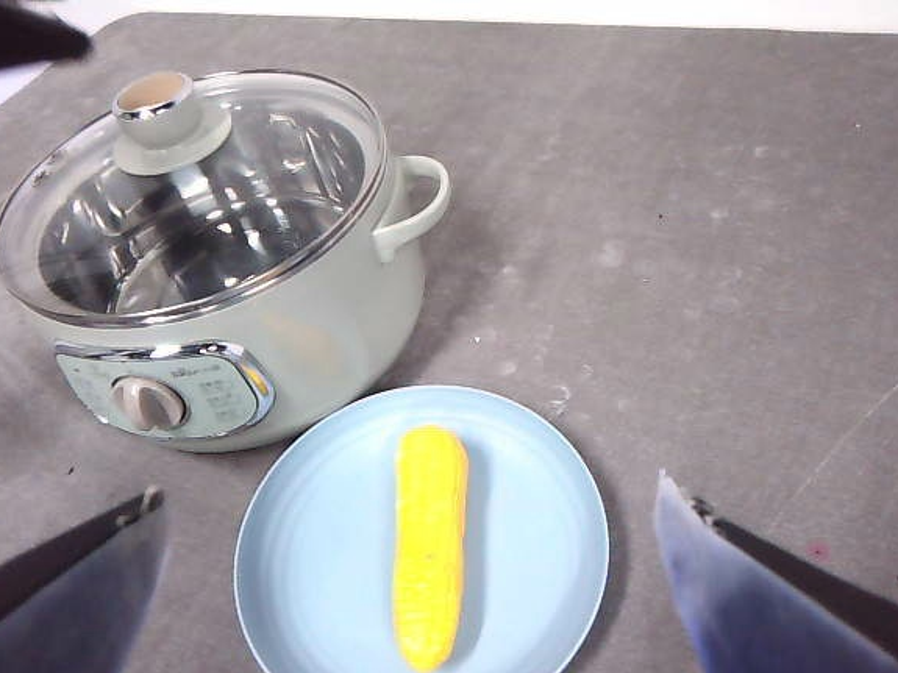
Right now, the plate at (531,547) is 26.1 cm from the gripper tips.
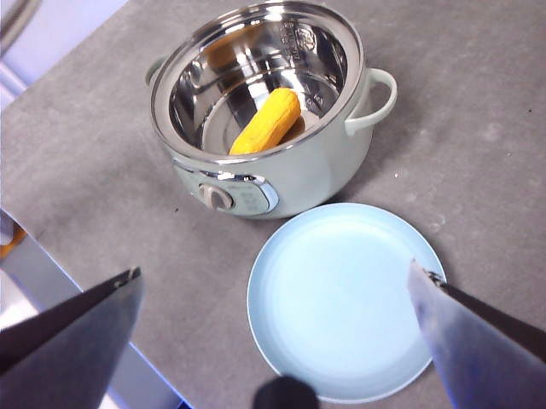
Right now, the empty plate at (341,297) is 28.5 cm from the gripper tips.
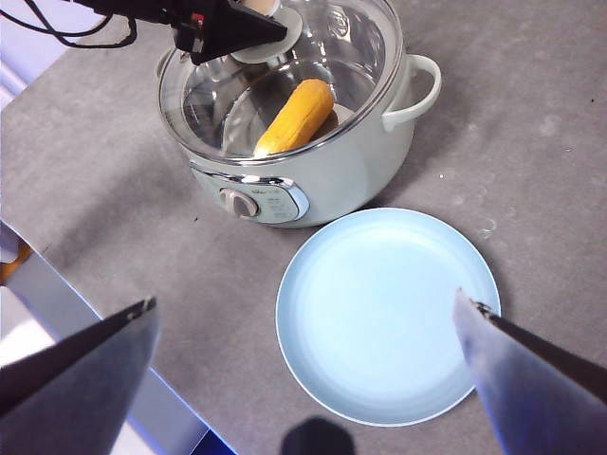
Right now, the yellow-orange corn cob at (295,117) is 33.4 cm from the gripper tips.
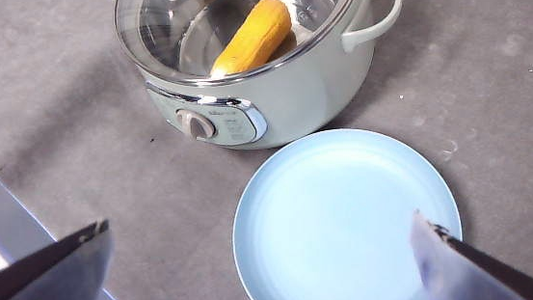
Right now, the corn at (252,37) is 33.5 cm from the gripper tips.
